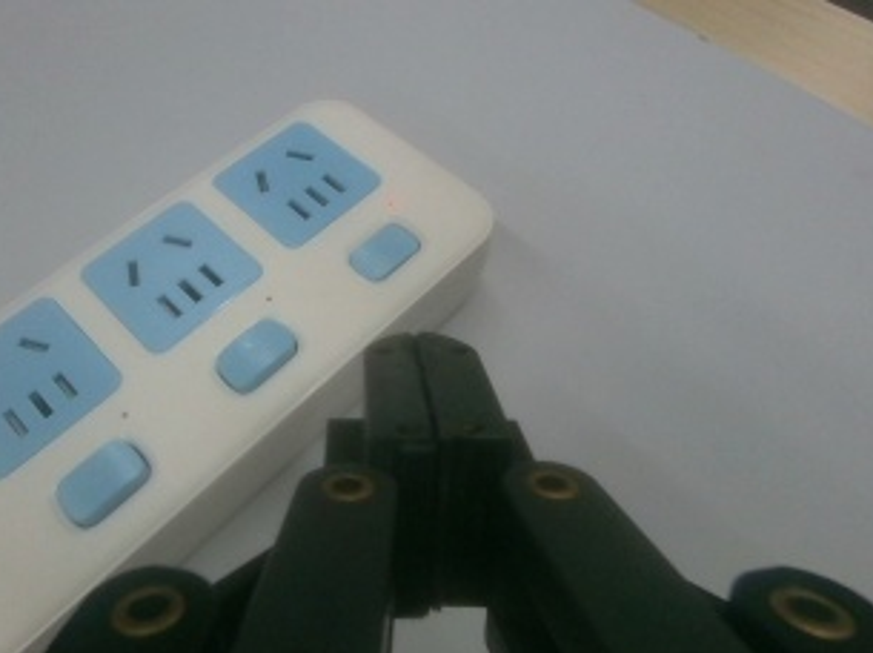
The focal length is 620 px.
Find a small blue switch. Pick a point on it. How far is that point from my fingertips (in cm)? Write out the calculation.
Where the fingertips would meet: at (408, 379), depth ≈ 11.2 cm
Small blue switch: at (256, 356), depth ≈ 14.1 cm
Forward = object depth - fingertip depth = 14.1 - 11.2 = 2.9 cm
Right of the fingertips ≈ -3.2 cm
Down from the fingertips ≈ -0.4 cm
Total distance = √(forward² + right² + down²) = √(2.9² + (-3.2)² + (-0.4)²) = 4.3 cm
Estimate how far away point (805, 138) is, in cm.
21.7
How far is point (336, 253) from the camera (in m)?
0.157
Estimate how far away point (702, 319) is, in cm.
18.3
